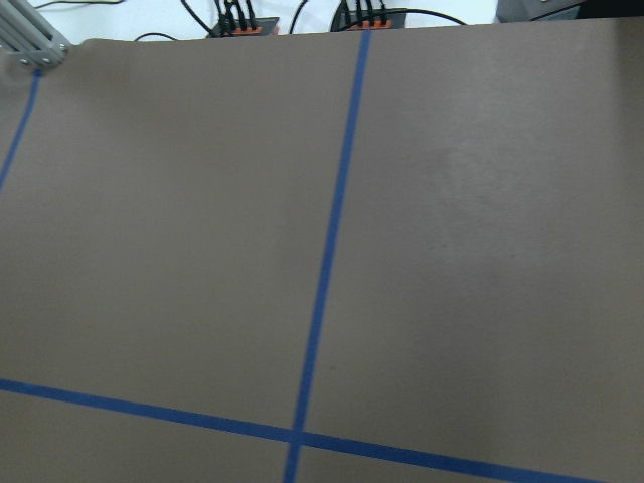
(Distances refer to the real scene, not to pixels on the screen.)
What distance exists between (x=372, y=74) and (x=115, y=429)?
429 mm

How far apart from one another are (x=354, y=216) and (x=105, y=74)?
14.97 inches

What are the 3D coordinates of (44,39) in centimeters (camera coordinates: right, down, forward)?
(-31.6, -22.8, 52.7)

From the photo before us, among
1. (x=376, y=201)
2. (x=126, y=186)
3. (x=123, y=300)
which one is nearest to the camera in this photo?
(x=376, y=201)

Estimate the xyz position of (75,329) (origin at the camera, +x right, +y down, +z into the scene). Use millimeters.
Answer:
(-253, 92, 476)

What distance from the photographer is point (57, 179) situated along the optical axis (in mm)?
549

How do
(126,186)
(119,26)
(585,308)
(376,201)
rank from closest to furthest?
(585,308)
(376,201)
(126,186)
(119,26)

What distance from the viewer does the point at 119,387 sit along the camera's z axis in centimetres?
44.3

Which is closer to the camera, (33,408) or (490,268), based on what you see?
(490,268)

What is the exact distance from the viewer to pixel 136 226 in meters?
0.498

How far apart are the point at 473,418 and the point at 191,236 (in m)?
0.311

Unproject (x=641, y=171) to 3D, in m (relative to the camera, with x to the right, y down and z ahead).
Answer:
(0.265, -0.057, 0.384)

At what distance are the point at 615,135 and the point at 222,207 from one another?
0.368 meters

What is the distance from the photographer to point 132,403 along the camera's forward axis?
1.425 ft

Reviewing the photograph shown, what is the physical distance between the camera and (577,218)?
386mm

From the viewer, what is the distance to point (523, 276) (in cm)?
38.2

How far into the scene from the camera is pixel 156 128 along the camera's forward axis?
1.754ft

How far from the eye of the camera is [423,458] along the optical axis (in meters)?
0.359

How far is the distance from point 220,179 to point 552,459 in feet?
1.265

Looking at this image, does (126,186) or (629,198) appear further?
(126,186)

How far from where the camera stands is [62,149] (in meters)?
0.563

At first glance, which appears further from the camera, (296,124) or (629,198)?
(296,124)

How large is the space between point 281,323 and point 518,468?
22.0 cm
